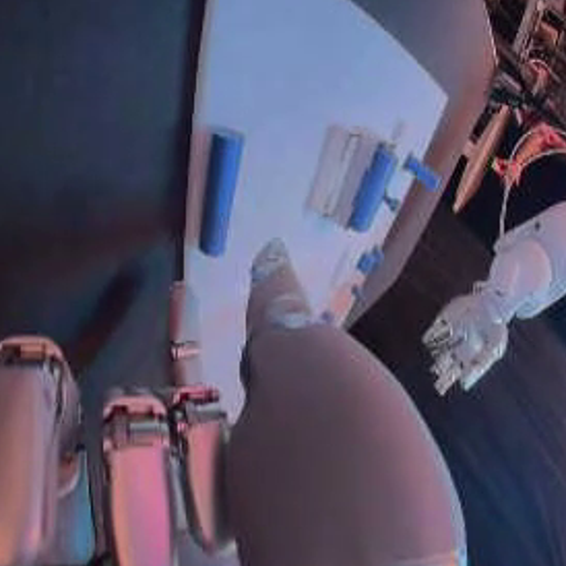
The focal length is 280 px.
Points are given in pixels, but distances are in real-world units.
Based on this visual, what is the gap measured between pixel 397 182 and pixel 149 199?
12.25 inches

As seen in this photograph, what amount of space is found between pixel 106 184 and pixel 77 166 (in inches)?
0.56

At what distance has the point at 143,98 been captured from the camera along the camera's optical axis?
0.298ft

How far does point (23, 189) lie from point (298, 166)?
0.498 ft

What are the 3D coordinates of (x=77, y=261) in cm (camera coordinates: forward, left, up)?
(9.8, 8.6, 1.2)

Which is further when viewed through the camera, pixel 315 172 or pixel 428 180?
pixel 428 180

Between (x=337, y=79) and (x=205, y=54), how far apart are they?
0.313 ft

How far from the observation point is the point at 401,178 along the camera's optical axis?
34.4 cm

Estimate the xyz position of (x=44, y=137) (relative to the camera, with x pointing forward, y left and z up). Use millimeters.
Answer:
(68, 75, 44)

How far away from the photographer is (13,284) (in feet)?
0.25

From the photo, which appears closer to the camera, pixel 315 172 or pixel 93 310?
pixel 93 310

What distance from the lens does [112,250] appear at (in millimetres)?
111

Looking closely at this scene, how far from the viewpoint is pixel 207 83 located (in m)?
0.10

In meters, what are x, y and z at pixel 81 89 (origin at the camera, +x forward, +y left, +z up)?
(0.071, 0.063, 0.056)

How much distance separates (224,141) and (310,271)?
0.599 ft

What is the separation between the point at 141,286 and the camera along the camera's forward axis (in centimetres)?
13.4

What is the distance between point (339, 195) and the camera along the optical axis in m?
0.22

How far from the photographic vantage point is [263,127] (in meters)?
0.14

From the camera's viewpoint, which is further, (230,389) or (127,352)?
(230,389)

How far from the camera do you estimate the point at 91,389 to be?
133mm

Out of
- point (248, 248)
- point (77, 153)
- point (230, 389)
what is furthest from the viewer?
point (230, 389)

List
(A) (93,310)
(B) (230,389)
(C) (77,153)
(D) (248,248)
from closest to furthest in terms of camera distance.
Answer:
(C) (77,153), (A) (93,310), (D) (248,248), (B) (230,389)

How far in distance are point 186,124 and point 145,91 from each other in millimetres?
23
